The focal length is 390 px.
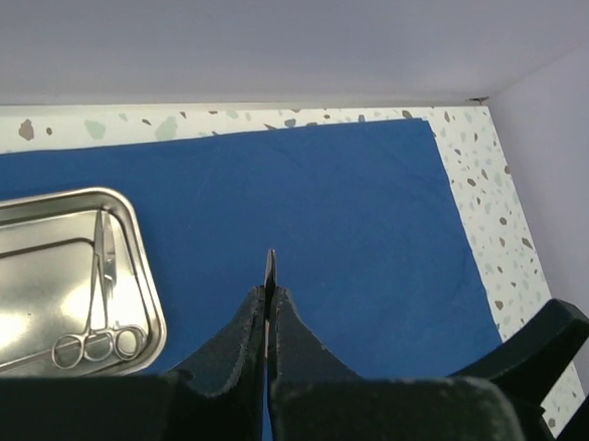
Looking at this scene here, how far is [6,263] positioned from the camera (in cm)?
32.9

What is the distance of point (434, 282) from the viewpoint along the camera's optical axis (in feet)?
1.809

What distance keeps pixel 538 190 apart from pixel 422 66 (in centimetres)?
35.6

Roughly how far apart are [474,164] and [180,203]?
0.511 m

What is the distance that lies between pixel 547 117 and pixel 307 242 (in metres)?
0.524

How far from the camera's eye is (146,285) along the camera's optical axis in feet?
1.154

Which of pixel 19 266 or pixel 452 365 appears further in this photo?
pixel 452 365

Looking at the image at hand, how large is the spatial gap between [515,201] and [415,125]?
0.257 meters

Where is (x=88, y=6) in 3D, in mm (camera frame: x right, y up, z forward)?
(-153, 159, 290)

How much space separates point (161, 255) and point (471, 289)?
0.447 m

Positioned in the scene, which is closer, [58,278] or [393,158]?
[58,278]

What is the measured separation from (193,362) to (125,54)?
13.93 inches

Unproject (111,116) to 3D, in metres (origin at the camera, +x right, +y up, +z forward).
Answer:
(-0.191, 0.108, 0.406)

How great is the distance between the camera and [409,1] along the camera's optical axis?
1.276 ft

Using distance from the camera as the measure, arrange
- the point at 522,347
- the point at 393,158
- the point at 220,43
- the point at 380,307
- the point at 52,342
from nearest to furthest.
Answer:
the point at 522,347
the point at 52,342
the point at 220,43
the point at 380,307
the point at 393,158

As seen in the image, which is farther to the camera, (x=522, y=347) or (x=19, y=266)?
(x=19, y=266)

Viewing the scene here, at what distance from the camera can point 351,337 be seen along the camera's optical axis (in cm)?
46.7

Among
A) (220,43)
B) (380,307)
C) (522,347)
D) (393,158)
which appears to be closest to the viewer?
(522,347)

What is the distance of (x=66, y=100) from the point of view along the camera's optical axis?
1.281ft

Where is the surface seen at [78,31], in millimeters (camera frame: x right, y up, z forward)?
(-172, 151, 311)

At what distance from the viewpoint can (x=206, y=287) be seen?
402mm

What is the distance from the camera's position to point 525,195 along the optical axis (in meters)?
0.727

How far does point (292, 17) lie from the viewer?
1.201 ft
